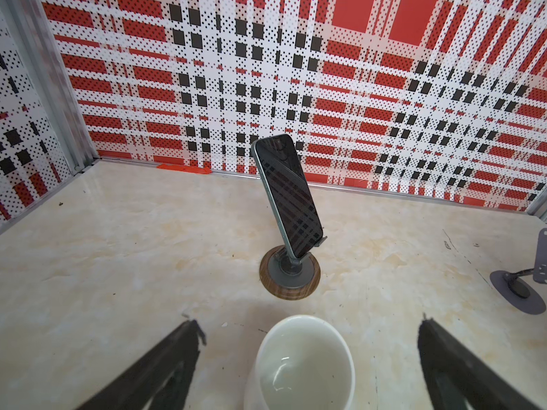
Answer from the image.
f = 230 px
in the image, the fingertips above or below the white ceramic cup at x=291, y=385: above
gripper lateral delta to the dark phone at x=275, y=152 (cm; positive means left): 3.9
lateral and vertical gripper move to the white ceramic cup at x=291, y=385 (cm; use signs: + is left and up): [1.7, -18.2]
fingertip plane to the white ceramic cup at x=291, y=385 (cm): 7.2
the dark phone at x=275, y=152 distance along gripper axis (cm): 21.9
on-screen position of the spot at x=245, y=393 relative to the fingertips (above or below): below
